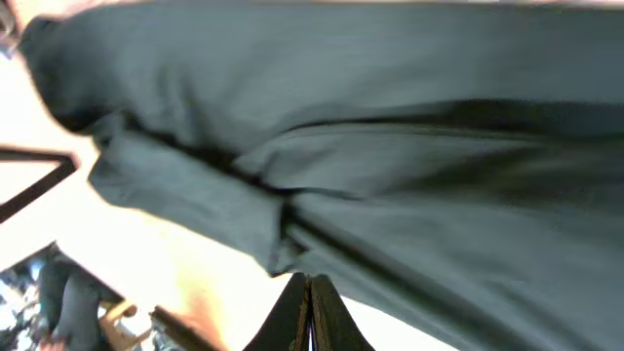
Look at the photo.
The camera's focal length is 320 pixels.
### Depth of the surface at x=81, y=281 from the viewer, in centimeters? Tell me briefly.
Estimated at 164.2 centimeters.

### Is the surface at x=345, y=292 further away from the camera than the surface at x=425, y=16?
Yep

### How far does the surface at x=449, y=285 lie from the point of view of this shot, in centimeters? Tell me briefly.
Depth: 19.9 centimeters.

### I'd like to know how much farther the surface at x=309, y=241 is than the surface at x=480, y=180 from where the camera is. (Unit: centimeters) Tell me briefly.
It's 8.1 centimeters farther away.

### what depth is the surface at x=565, y=67 at
(Unit: centimeters) Tell me briefly.
I'd estimate 12.6 centimeters.

